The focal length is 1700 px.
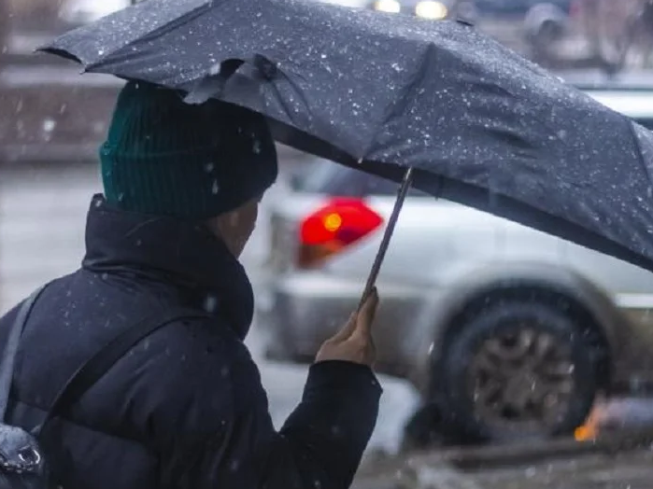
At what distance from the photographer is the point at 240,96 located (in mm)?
2430

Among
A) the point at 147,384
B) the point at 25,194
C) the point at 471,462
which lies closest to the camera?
the point at 147,384

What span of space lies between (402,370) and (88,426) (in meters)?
5.69

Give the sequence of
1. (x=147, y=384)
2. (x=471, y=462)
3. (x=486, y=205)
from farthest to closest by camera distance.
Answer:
(x=471, y=462)
(x=486, y=205)
(x=147, y=384)

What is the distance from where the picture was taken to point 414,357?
26.1 feet

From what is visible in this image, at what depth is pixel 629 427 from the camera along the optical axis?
27.7 feet

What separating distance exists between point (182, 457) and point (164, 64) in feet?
1.94

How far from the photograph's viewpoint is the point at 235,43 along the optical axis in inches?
103

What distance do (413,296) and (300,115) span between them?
5480 mm

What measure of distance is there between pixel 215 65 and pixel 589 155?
632 millimetres

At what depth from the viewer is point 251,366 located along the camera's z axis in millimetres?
2497

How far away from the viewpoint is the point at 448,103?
262 centimetres

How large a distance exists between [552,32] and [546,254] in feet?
92.3

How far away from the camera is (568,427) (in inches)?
315

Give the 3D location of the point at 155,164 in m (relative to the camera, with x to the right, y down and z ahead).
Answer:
(-0.25, -0.12, 2.52)

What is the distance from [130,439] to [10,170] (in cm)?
1878

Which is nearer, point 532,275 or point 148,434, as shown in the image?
point 148,434

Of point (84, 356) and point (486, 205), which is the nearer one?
point (84, 356)

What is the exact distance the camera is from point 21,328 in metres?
2.56

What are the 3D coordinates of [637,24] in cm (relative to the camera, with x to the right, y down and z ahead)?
(501, -355, 2751)

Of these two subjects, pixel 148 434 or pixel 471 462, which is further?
pixel 471 462

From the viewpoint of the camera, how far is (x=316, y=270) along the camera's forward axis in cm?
794

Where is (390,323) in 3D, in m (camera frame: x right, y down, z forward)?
(0.30, 0.37, 7.93)
